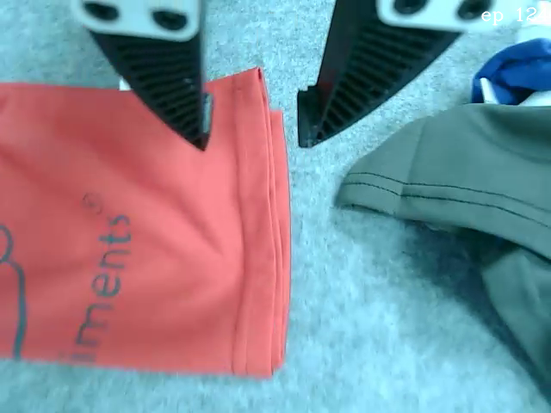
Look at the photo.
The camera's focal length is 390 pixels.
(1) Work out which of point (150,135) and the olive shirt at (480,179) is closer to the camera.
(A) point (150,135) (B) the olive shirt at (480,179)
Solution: (B)
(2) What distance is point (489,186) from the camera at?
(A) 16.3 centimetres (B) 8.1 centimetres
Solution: (A)
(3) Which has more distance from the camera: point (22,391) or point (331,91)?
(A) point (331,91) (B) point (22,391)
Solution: (B)
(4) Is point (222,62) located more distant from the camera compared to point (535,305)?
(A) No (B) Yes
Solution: (B)
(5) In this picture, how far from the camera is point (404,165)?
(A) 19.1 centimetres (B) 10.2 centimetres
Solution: (A)
